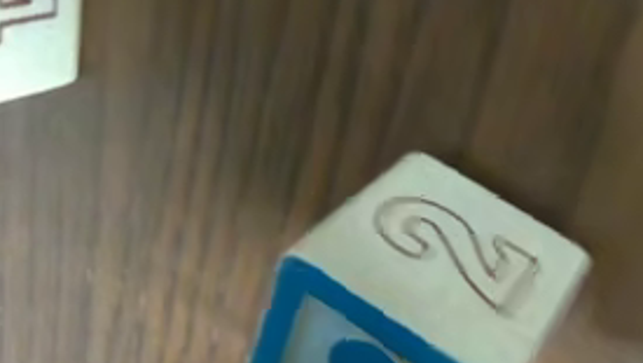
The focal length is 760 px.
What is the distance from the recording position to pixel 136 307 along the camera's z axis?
0.516 ft

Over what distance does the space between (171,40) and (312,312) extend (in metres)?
0.060

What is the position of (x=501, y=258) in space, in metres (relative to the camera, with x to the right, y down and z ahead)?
(0.023, 0.010, 0.096)

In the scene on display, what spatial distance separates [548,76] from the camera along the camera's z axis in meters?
0.098

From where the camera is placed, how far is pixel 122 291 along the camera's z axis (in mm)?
158

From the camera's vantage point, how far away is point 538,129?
10.1 cm

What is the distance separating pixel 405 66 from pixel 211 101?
1.45 inches

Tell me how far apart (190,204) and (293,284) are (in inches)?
2.11

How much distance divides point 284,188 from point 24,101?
5.8cm

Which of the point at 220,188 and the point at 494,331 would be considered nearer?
the point at 494,331

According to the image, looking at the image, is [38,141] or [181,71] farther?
[38,141]

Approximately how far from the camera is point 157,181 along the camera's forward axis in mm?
142

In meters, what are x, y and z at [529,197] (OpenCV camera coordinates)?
(0.030, 0.002, 0.105)

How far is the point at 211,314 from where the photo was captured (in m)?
0.147

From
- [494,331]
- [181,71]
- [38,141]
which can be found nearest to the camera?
[494,331]

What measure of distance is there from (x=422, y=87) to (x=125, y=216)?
68 millimetres

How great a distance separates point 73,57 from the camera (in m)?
0.141

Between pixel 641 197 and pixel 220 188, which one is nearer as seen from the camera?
pixel 641 197

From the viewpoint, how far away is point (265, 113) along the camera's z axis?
12.5cm

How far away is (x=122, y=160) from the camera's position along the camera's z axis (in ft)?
0.478

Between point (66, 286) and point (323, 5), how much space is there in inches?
3.48

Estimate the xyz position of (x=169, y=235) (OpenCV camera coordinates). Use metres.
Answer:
(-0.027, 0.010, 0.145)

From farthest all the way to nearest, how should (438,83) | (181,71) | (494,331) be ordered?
1. (181,71)
2. (438,83)
3. (494,331)
